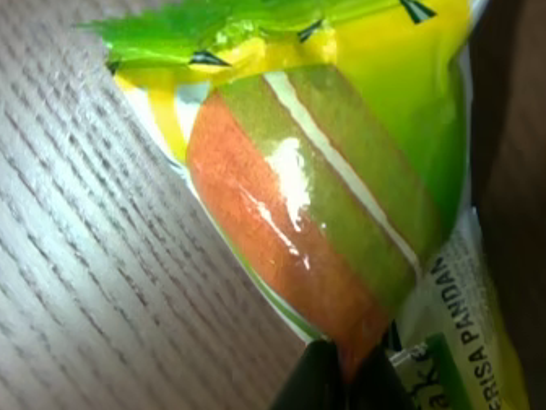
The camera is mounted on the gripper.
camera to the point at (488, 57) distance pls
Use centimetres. 9.2
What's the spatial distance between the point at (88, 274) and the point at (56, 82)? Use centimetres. 3.9
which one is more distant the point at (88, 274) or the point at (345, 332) point at (88, 274)
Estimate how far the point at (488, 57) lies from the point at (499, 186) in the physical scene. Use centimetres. 2.5
